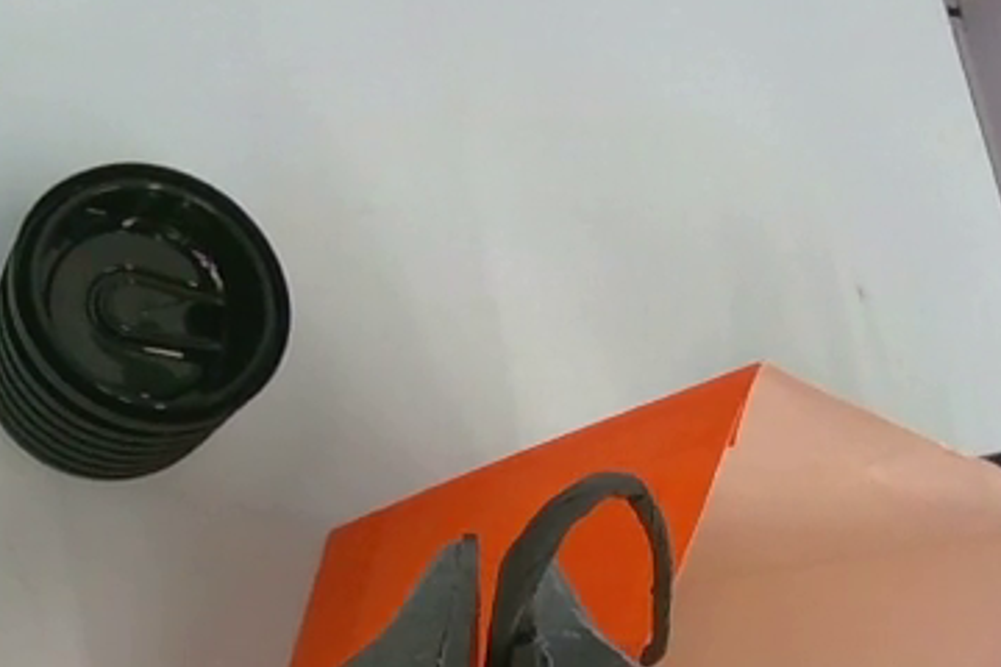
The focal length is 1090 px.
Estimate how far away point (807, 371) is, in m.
0.618
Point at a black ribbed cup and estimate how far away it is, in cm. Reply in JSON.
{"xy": [137, 323], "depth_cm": 36.0}
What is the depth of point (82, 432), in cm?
35.6
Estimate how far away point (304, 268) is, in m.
0.474
